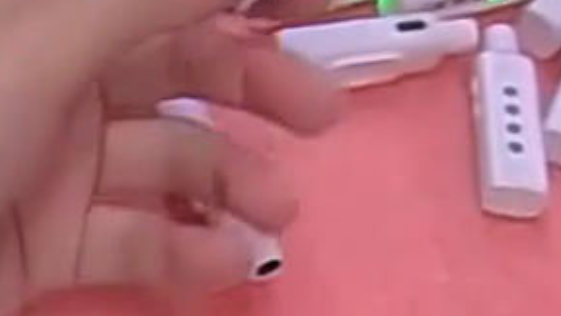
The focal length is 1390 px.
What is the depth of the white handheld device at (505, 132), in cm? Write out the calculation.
Edge pixels: (500, 23), (516, 219)
Real span ~ 5.1 cm
Apparent span = sqrt((516 - 500)**2 + (219 - 23)**2) = 197 px
Depth = focal length * real span / apparent span = 1390 * 5.1 / 197 = 36.0 cm
